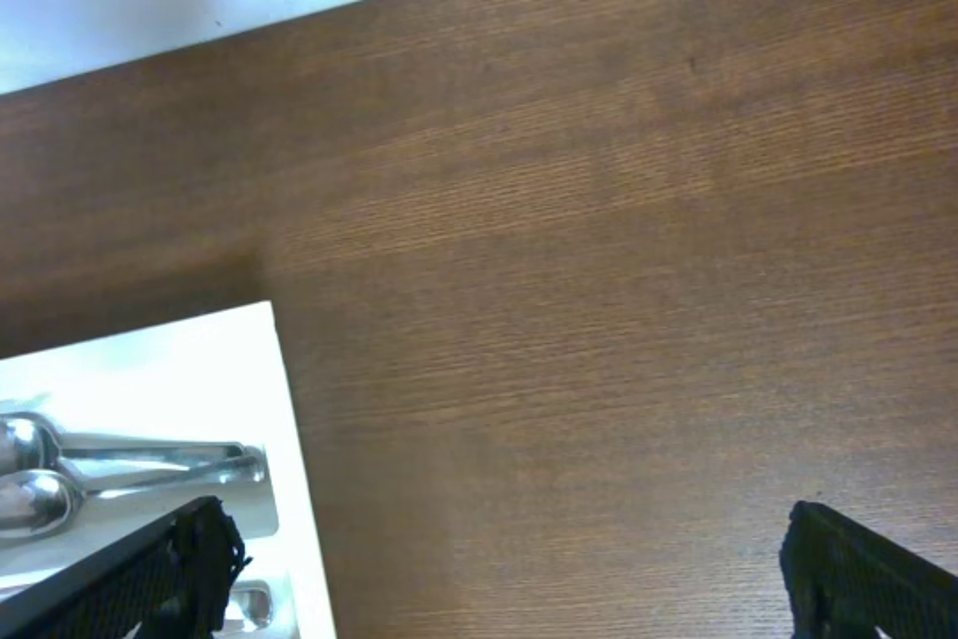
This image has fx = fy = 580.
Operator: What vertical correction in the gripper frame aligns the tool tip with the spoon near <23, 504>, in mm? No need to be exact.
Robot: Move 169 millimeters down.
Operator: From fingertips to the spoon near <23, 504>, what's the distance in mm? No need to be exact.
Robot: Estimated at 380 millimeters.
